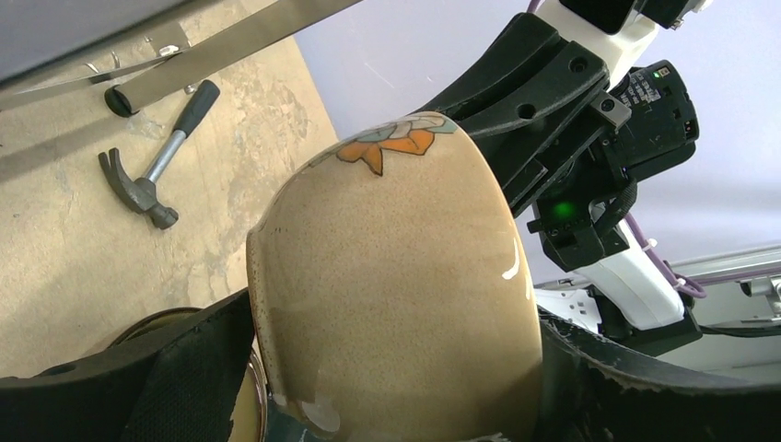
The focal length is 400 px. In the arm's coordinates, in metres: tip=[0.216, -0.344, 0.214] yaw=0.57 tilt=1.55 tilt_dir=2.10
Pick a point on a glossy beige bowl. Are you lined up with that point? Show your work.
Glossy beige bowl: pixel (391, 295)
Where the gripper would land if lowered straight down: (38, 372)
Error right in the picture ≈ -0.045 m, ignoring height (the point only appears right of the landing spot because of the viewpoint)
Error up in the picture ≈ -0.032 m, ignoring height (the point only appears above the landing spot because of the viewpoint)
Picture right, in the arm's axes = (cos(yaw), sin(yaw)) = (cos(0.57), sin(0.57)) = (0.842, 0.540)
Picture up, in the arm's axes = (-sin(yaw), cos(yaw)) = (-0.540, 0.842)
Move = error right × picture right + error up × picture up = -0.045 × (0.842, 0.540) + (-0.032) × (-0.540, 0.842) = (-0.021, -0.051) m
Goal = tip + move = (0.216, -0.344) + (-0.021, -0.051) = (0.195, -0.395) m
Distance to move = √((-0.021)² + (-0.051)²) = 0.055 m
Lined up (within 0.02 m)? 0.055 ≥ 0.02, so no
